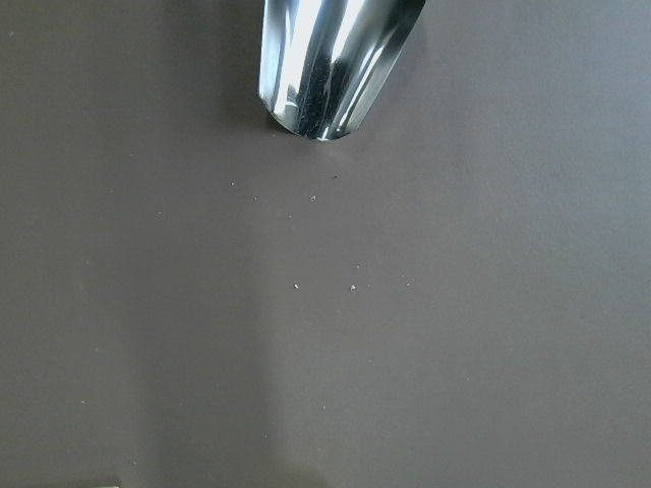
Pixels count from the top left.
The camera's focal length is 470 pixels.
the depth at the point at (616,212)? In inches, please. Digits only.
12.7
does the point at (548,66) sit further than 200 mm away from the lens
Yes
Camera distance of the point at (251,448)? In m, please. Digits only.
0.334
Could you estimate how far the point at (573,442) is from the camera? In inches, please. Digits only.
13.1
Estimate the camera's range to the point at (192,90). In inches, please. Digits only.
12.6
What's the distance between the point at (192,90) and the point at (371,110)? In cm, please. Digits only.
12.3
